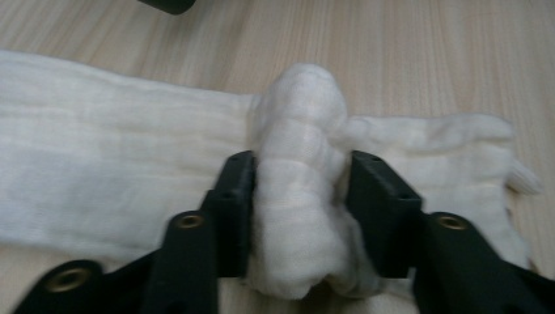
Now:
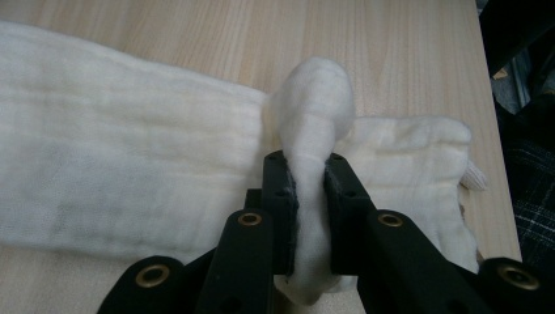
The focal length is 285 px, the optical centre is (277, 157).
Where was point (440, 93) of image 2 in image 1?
[543, 125]
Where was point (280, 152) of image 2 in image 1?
moved
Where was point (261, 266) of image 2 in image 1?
on the gripper
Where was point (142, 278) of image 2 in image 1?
on the gripper
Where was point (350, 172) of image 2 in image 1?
on the gripper
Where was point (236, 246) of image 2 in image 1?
on the gripper
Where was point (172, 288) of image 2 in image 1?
on the gripper
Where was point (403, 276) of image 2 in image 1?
on the gripper
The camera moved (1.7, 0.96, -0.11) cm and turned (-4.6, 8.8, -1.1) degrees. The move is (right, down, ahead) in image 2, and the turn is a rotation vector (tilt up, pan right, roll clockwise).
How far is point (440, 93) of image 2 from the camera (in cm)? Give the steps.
Match in image 1: (543, 125)
Lens distortion: small
Without the rotation = (543, 125) rotated by (4.6, -8.8, 1.1) degrees = (474, 111)
Parallax in x = 474 - 440 = 34 px
Pixels from centre = 474 - 277 = 197 px
Depth = (focal length · move right - pixels from centre · move ahead) / parallax = (285 · 1.7 - 197 · (-0.11)) / 34 = (484.5 - (-21.67)) / 34 = 506.17 / 34 = 14.9 cm
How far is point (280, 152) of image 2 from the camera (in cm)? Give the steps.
Match in image 1: it moved, so can't triangulate
Depth ≈ 9.9 cm
